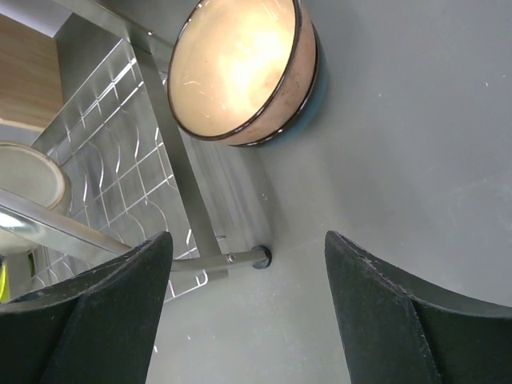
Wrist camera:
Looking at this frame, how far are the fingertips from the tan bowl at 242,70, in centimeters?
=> Distance is 18.4 centimeters.
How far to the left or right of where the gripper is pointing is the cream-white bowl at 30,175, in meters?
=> I'd say 0.268 meters left.
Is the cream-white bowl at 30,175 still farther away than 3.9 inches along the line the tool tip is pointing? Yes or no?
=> Yes
